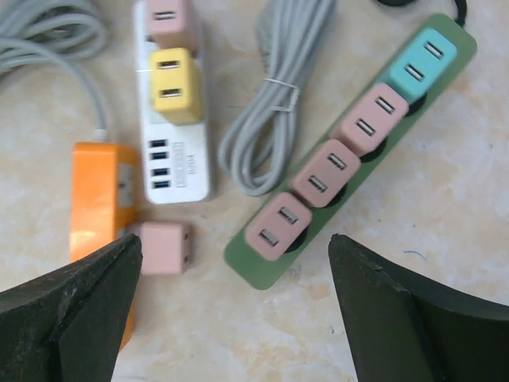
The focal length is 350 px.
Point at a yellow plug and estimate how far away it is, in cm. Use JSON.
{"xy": [176, 77], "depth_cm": 21.4}
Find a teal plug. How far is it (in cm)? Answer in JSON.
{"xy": [425, 60], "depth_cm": 20.7}
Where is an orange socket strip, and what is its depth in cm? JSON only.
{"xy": [106, 162], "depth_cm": 24.3}
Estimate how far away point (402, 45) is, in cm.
27.8
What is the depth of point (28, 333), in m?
0.07
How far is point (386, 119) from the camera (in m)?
0.21
